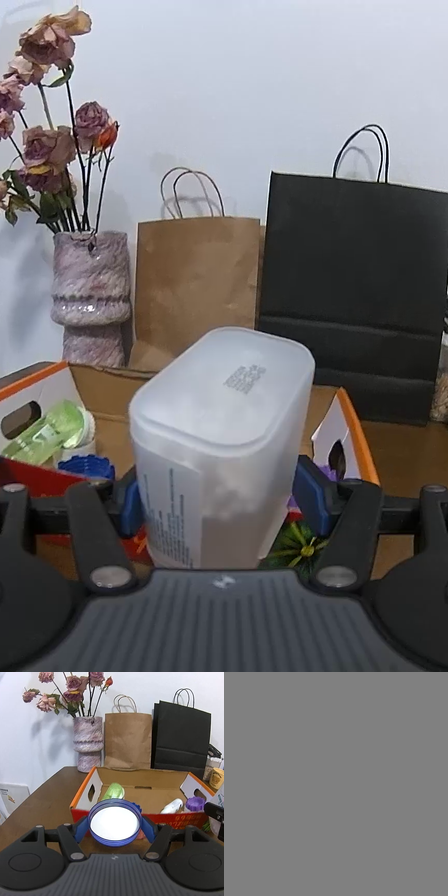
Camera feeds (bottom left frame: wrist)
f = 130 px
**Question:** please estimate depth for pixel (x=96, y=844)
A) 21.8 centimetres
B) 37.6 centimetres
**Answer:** A

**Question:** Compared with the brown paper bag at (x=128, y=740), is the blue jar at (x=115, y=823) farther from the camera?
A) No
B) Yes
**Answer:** A

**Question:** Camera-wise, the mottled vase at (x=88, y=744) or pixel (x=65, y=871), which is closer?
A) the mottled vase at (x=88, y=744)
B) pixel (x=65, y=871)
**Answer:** B

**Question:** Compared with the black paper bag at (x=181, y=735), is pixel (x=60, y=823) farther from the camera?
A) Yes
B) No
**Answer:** B

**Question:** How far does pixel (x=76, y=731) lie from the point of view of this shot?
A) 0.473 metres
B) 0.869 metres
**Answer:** A

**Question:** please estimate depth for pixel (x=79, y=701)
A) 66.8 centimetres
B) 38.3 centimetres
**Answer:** B

